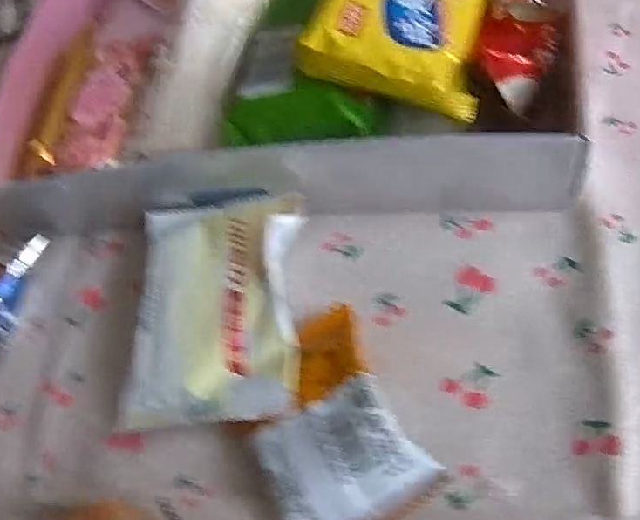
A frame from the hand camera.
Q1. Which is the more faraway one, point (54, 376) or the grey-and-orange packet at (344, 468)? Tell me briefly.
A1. Point (54, 376) is deeper.

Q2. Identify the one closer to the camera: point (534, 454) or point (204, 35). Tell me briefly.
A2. Point (534, 454).

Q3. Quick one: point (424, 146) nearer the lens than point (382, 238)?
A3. Yes

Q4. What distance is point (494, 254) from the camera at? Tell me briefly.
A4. That's 8.7 inches.

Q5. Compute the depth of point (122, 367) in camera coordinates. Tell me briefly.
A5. It's about 9.2 inches away.

